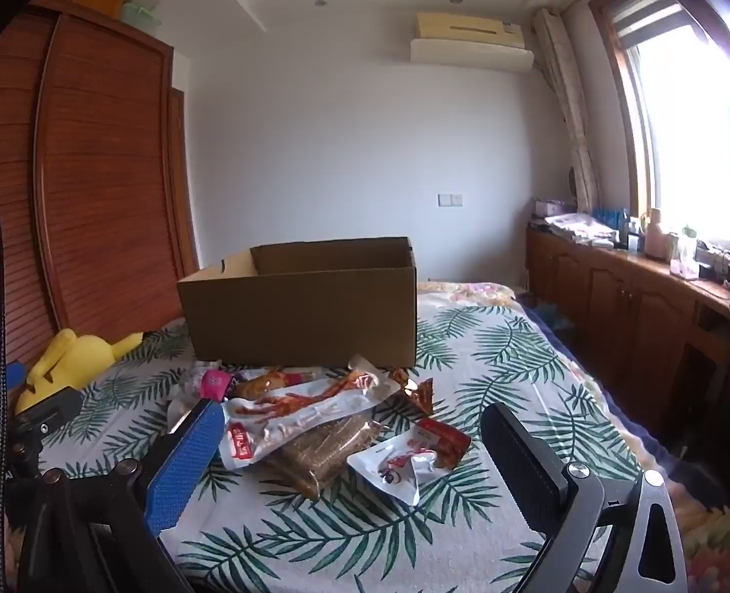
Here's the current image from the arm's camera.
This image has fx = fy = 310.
Q: What's the camera's distance to the surface at (98, 417) in millimetres?
A: about 257 millimeters
Q: Is the gap between the camera and the surface at (501, 519) smaller than 100 millimeters?
A: no
Q: Figure out the depth difference between the surface at (243, 372) and the closer surface at (417, 487)
Give it in millimetres.
A: about 150 millimeters
Q: Which is the closer of the two, the surface at (398, 179) or the surface at (226, 527)?
A: the surface at (226, 527)
